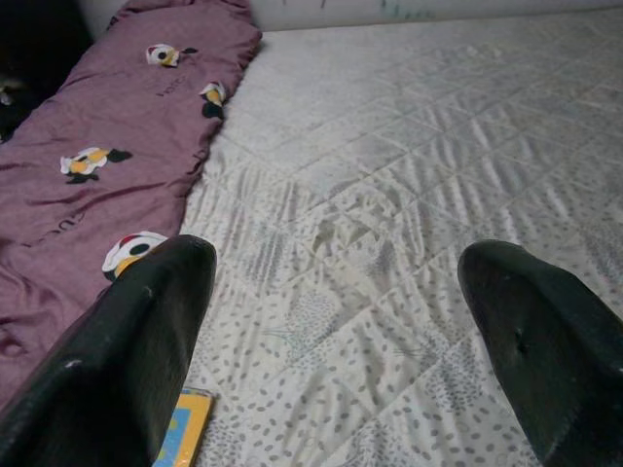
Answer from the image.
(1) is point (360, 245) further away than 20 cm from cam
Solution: yes
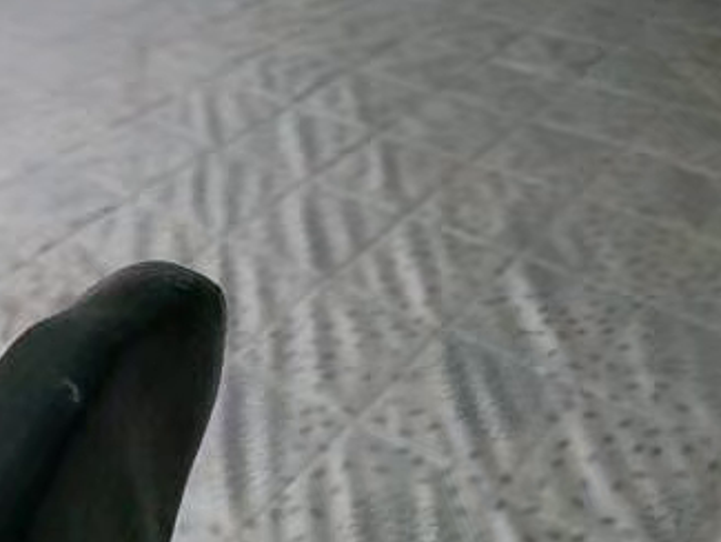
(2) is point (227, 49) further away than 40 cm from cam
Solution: yes
